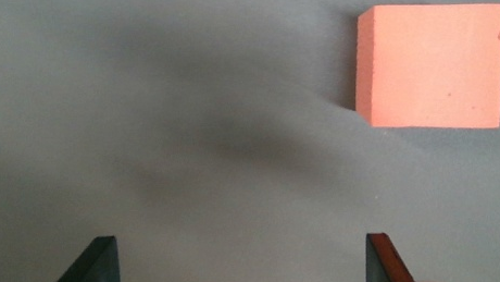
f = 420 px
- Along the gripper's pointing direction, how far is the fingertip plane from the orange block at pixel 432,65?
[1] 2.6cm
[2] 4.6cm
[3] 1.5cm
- 2
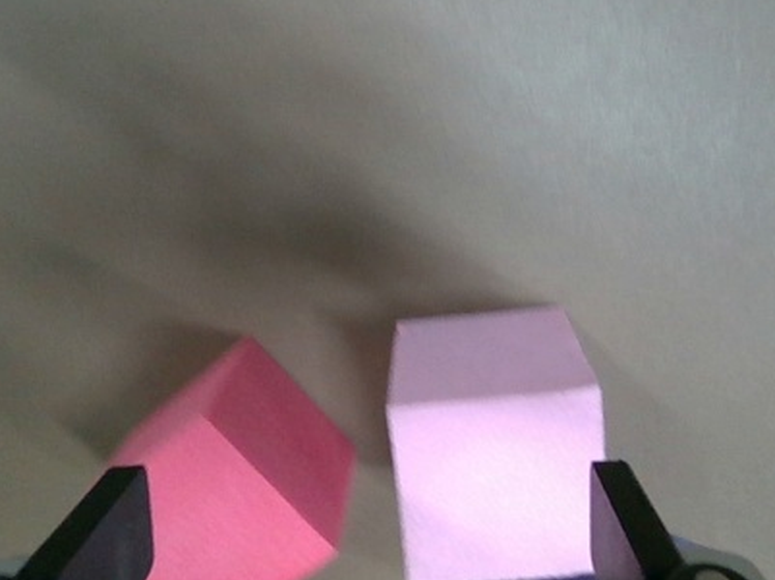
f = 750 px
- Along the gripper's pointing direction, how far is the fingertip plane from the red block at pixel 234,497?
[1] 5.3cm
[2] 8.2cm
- 1
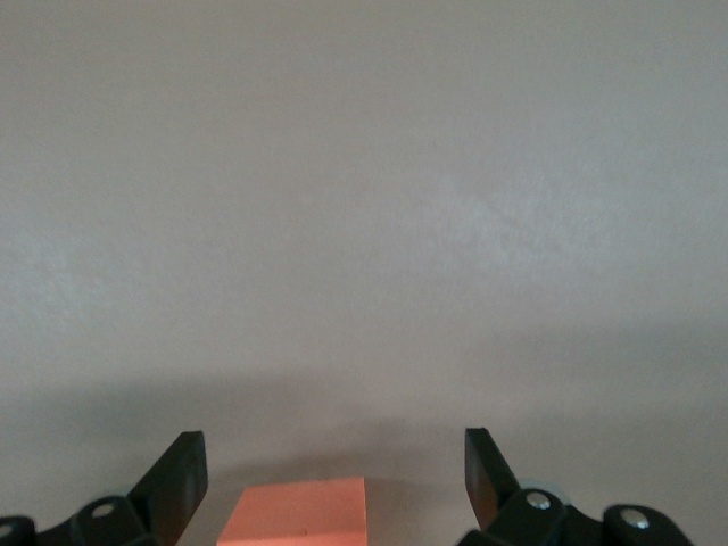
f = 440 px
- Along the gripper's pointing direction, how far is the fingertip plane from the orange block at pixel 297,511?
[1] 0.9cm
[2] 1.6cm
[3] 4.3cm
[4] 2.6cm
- 4
